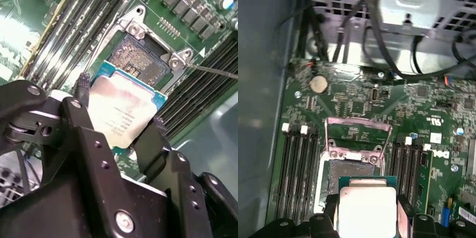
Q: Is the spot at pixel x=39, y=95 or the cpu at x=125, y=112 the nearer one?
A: The spot at pixel x=39, y=95
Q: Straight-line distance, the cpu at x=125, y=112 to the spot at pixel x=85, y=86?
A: About 3.0 centimetres
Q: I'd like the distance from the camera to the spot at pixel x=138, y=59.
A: About 21.0 centimetres
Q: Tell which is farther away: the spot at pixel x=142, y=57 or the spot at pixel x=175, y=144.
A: The spot at pixel x=175, y=144
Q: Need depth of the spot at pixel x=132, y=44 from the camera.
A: About 20.3 centimetres
